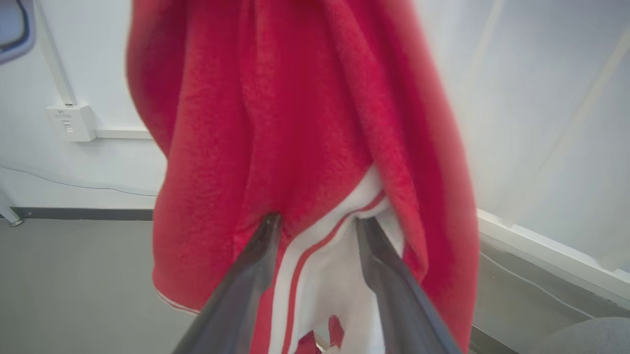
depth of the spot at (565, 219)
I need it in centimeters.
69.8 centimeters
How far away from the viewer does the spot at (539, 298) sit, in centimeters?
64.3 centimeters
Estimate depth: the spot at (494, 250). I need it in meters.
0.748 meters
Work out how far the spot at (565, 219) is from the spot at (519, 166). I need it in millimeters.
209 millimeters
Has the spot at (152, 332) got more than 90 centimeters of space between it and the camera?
No
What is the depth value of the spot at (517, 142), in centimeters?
71.6 centimeters
